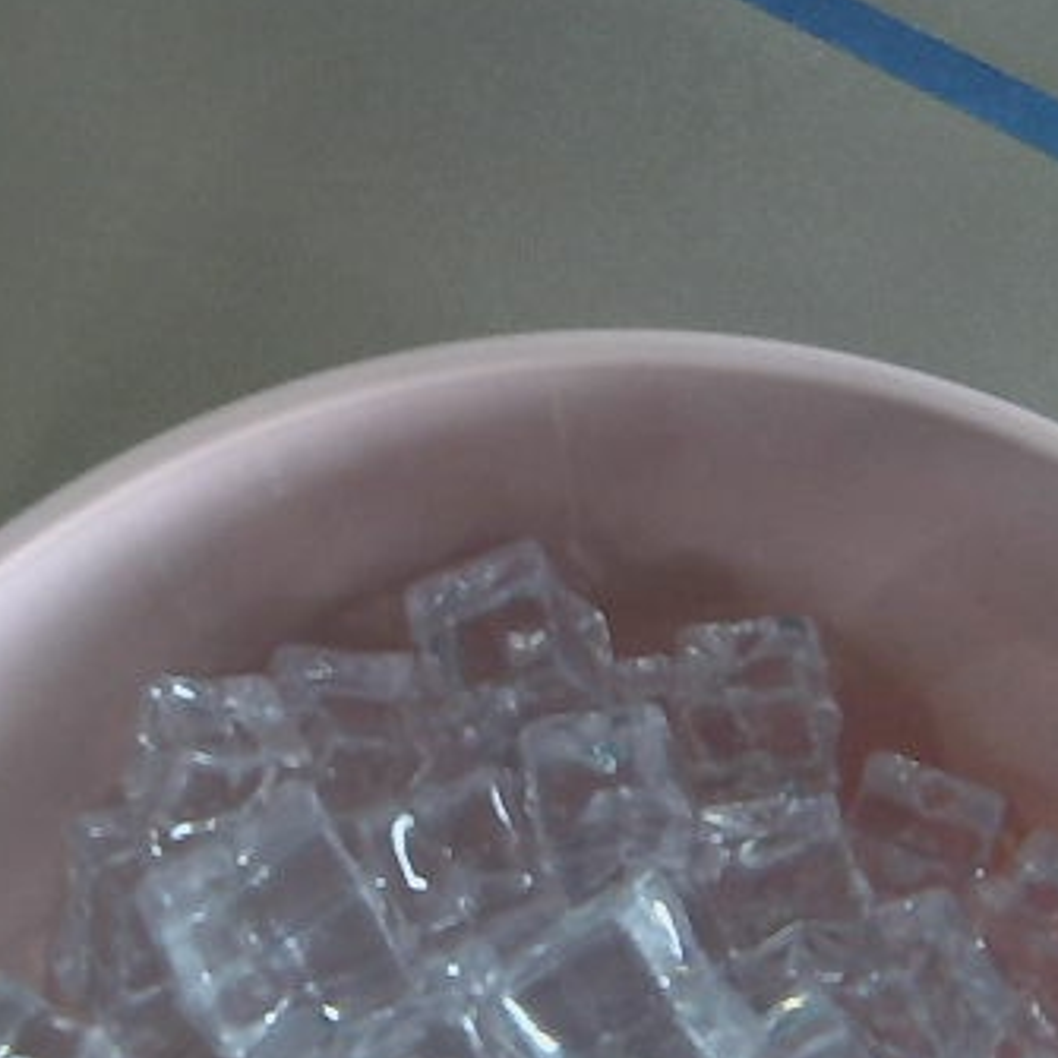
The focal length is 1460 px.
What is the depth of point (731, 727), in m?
0.19
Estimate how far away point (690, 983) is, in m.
0.18
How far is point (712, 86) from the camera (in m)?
0.25
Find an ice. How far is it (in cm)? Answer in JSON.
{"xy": [923, 825], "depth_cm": 19.3}
